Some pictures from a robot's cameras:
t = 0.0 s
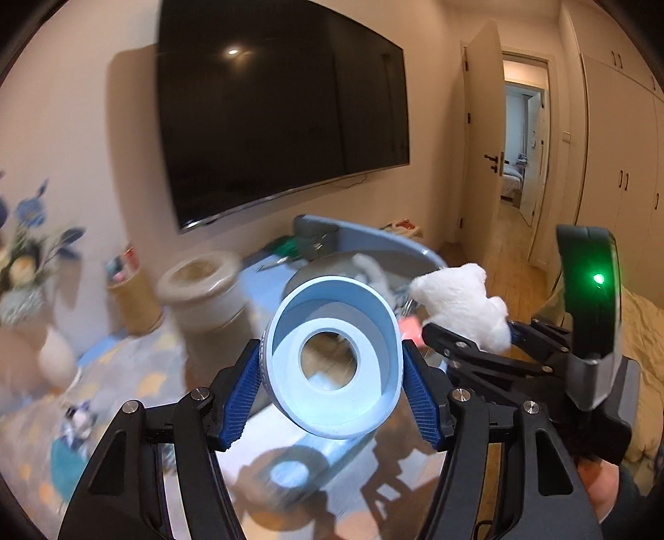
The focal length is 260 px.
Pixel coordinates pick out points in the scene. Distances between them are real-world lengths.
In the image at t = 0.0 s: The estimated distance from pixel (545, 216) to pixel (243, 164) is 104 inches.
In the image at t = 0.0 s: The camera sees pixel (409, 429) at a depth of 9 inches.
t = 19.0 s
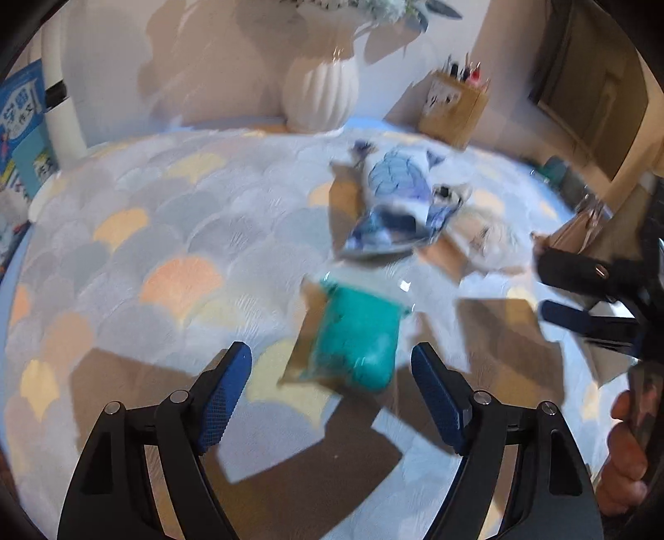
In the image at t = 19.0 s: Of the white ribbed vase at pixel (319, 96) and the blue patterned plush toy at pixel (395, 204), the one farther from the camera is the white ribbed vase.
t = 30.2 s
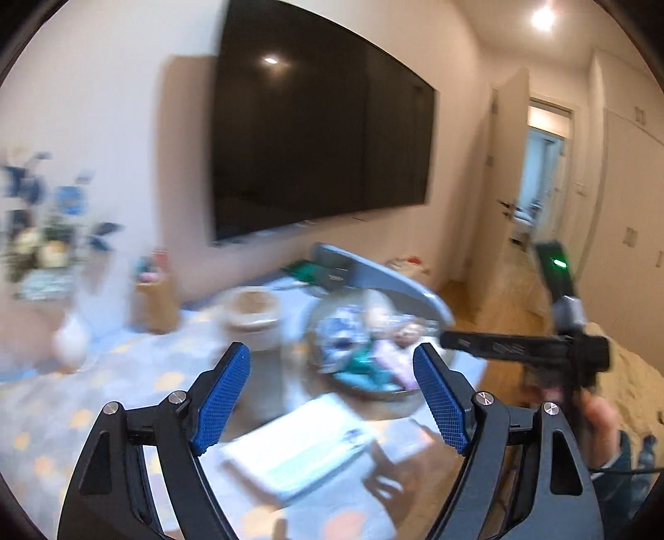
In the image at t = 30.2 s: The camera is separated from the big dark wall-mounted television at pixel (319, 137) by 21 inches.
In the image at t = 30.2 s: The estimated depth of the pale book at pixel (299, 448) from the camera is 9 inches.
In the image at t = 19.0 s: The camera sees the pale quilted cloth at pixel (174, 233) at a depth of 6 inches.
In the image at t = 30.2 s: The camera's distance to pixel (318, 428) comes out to 10 inches.
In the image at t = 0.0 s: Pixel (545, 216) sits 69 inches from the camera.
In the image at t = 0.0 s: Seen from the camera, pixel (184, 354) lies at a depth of 13 inches.
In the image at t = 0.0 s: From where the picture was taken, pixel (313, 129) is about 21 inches away.
